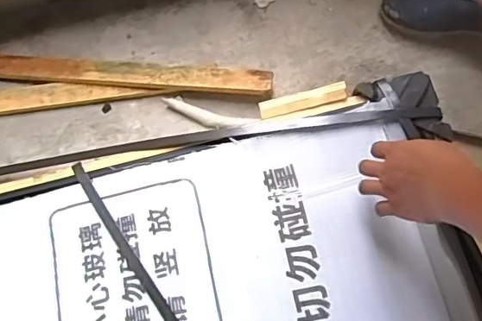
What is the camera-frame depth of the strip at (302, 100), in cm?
77.0
